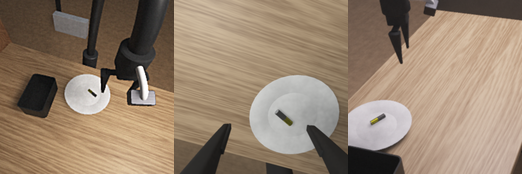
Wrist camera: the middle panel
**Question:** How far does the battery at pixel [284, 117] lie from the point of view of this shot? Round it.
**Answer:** About 35 cm

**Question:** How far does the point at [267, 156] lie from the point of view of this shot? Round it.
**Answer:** About 41 cm

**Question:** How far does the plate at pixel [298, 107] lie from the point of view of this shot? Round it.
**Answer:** About 36 cm

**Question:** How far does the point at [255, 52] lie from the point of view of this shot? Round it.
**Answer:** About 32 cm

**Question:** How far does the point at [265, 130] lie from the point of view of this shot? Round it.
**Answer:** About 37 cm

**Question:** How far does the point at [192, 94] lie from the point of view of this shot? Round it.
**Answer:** About 35 cm

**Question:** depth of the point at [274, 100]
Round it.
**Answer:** About 35 cm

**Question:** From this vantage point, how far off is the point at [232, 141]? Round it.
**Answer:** About 39 cm

